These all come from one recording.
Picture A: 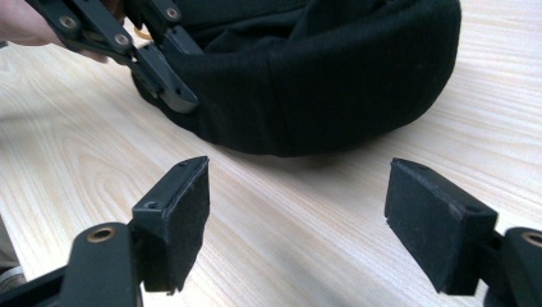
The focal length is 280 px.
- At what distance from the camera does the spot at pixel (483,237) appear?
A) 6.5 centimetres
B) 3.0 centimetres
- A
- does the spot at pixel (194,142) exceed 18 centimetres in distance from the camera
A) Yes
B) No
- A
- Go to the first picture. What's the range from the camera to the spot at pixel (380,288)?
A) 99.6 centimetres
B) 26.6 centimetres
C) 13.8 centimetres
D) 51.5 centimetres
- C
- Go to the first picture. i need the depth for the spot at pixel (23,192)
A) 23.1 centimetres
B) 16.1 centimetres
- A
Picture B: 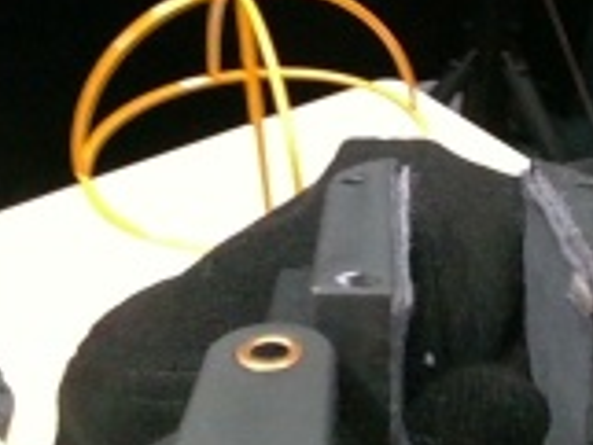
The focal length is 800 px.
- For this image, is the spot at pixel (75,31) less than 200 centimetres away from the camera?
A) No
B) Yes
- B
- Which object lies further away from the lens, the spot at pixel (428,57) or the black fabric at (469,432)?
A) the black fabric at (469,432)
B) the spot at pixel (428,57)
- B
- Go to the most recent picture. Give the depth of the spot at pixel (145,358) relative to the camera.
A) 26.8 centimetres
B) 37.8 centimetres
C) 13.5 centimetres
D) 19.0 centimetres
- C
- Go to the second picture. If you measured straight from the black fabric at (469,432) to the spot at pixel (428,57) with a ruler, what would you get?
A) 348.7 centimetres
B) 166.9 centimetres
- B
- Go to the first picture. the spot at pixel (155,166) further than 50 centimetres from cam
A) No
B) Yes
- A
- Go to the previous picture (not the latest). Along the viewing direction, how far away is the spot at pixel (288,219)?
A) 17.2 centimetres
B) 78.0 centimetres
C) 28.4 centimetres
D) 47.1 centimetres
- A
